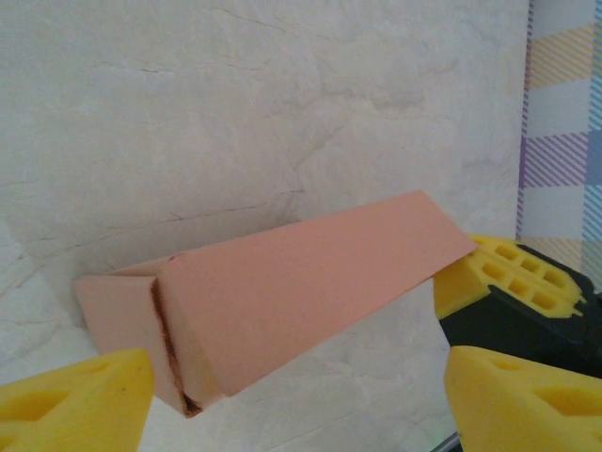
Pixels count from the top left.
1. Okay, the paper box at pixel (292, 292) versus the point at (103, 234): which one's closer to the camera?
The paper box at pixel (292, 292).
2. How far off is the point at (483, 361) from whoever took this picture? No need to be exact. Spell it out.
Three inches.
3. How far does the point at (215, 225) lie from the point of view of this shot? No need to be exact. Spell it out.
Nine inches.
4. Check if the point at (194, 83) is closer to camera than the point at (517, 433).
Nope.
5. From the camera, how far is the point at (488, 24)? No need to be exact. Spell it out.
Nineteen inches.
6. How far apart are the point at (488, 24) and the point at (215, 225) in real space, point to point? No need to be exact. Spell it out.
Nineteen inches.
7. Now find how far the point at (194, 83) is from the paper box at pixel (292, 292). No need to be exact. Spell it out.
Six inches.
